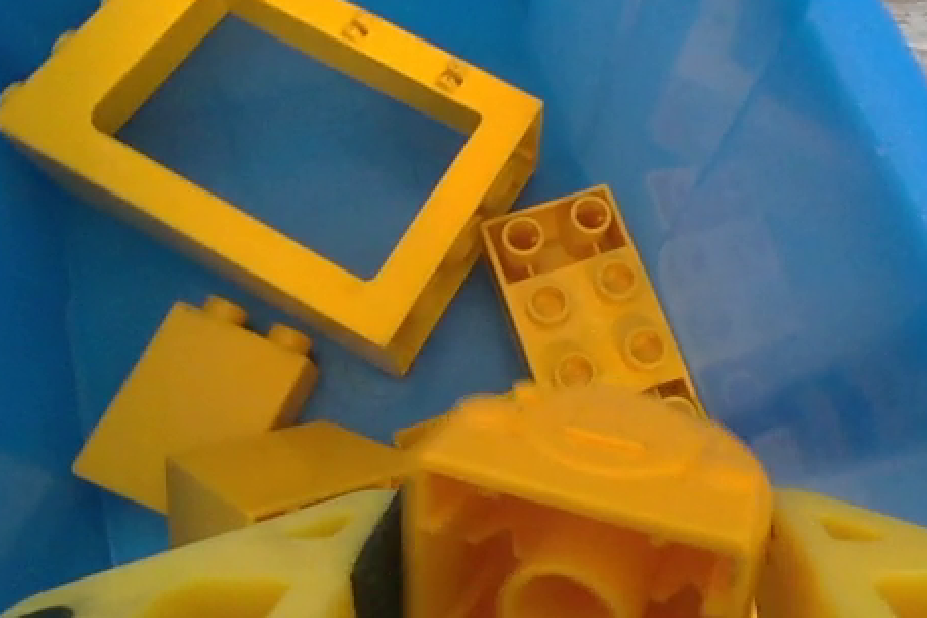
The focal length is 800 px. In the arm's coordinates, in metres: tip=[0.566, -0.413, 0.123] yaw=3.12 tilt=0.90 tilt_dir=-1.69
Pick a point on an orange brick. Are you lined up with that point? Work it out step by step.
Orange brick: at (581, 487)
Spot straight below the gripper: (581, 533)
Offset right in the image: about -0.002 m
Offset up in the image: about 0.003 m
Image right, in the arm's axes = (cos(yaw), sin(yaw)) = (cos(3.12), sin(3.12)) = (-1.000, 0.022)
Image up, in the arm's axes = (-sin(yaw), cos(yaw)) = (-0.022, -1.000)
Move = offset right * image right + offset up * image up = -0.002 * (-1.000, 0.022) + 0.003 * (-0.022, -1.000) = (0.002, -0.003) m
Target = tip + move = (0.566, -0.413) + (0.002, -0.003) = (0.568, -0.416) m
Length of the move = sqrt(0.002^2 + (-0.003)^2) = 0.004 m
Lined up (within 0.02 m)? 0.004 < 0.02, so yes
